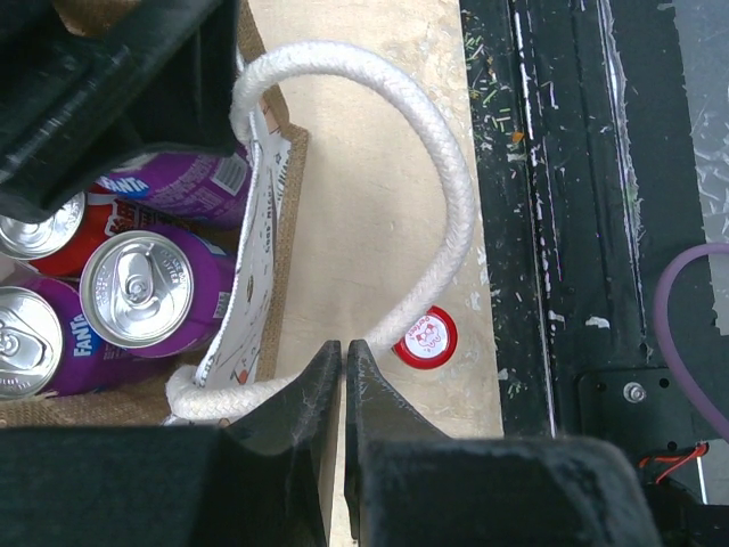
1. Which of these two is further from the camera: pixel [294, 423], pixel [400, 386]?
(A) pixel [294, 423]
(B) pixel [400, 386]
(B) pixel [400, 386]
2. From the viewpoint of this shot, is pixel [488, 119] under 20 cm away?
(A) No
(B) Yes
(A) No
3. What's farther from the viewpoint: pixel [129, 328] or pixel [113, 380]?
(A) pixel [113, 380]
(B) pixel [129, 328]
(A) pixel [113, 380]
